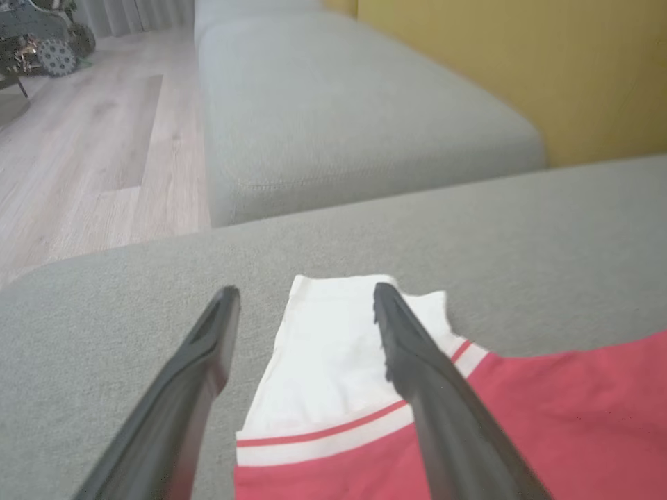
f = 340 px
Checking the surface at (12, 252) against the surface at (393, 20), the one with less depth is the surface at (12, 252).
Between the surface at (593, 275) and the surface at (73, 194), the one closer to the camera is the surface at (593, 275).
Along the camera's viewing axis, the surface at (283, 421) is one hundred ninety-eight millimetres out.
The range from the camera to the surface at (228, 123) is five hundred ninety-nine millimetres.
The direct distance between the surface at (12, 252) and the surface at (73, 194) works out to two hundred seventy-one millimetres.
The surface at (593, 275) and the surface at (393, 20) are one thousand sixty-three millimetres apart.
